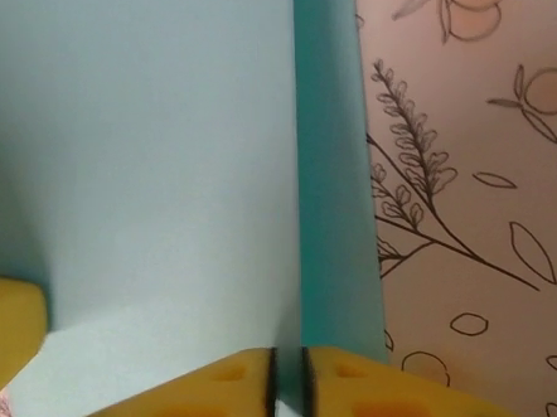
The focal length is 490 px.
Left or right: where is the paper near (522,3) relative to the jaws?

right

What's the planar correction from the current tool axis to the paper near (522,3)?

35 mm to the right; 65 mm up

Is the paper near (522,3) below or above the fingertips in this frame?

above

